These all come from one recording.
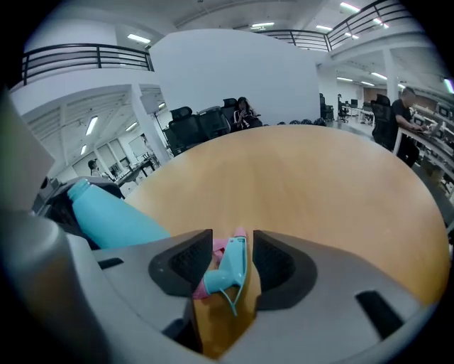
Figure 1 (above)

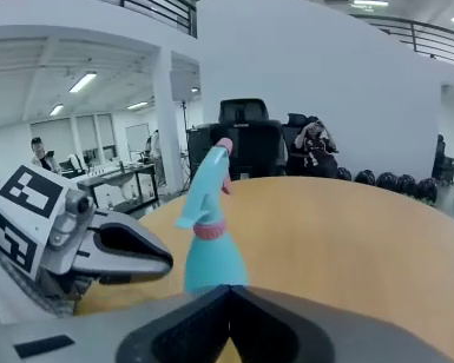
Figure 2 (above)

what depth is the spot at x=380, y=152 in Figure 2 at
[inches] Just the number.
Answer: 83.9
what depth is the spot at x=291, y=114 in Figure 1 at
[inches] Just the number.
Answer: 84.6
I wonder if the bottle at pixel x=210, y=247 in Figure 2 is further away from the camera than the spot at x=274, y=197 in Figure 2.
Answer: no
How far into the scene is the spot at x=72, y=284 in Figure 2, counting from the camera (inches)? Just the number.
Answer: 4.9
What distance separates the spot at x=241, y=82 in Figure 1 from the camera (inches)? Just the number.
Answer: 72.3
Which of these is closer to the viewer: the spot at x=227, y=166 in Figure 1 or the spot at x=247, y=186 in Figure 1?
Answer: spot at x=247, y=186 in Figure 1
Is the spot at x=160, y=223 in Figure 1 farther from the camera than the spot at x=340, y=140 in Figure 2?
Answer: no
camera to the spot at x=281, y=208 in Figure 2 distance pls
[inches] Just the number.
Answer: 19.1
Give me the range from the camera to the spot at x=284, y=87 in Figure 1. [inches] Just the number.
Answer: 71.7
